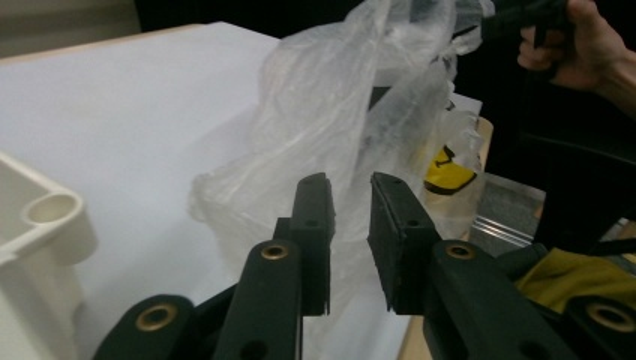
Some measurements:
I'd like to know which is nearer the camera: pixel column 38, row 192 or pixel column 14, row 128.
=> Pretty sure it's pixel column 38, row 192.
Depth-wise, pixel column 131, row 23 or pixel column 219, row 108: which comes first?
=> Pixel column 219, row 108 is closer.
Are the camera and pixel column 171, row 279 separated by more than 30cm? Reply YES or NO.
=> NO.
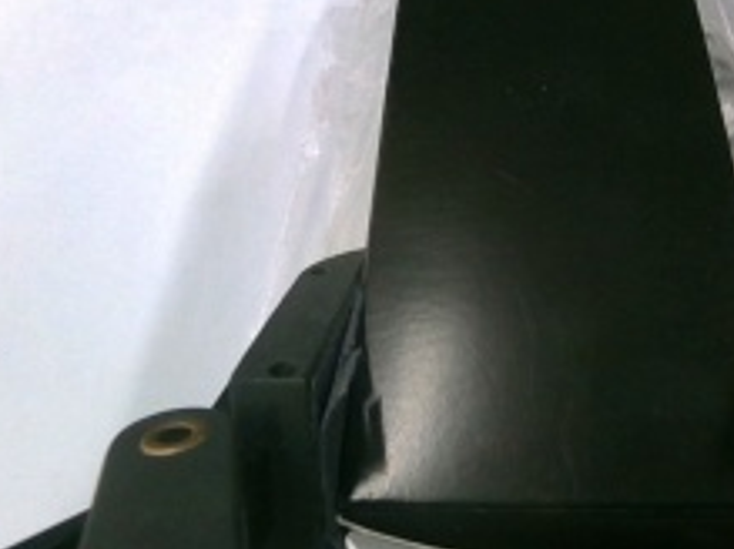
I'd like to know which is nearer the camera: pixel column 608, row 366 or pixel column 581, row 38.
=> Pretty sure it's pixel column 608, row 366.
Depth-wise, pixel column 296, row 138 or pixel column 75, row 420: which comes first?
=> Pixel column 75, row 420 is closer.
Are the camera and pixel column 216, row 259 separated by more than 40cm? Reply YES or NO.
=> NO.
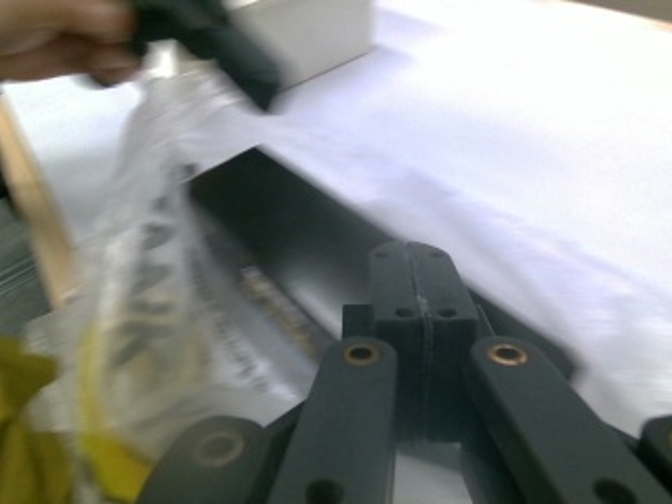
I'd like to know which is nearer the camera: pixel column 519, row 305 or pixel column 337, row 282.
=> Pretty sure it's pixel column 337, row 282.
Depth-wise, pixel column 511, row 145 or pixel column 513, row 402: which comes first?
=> Pixel column 513, row 402 is closer.
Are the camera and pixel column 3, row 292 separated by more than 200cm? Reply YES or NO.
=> NO.
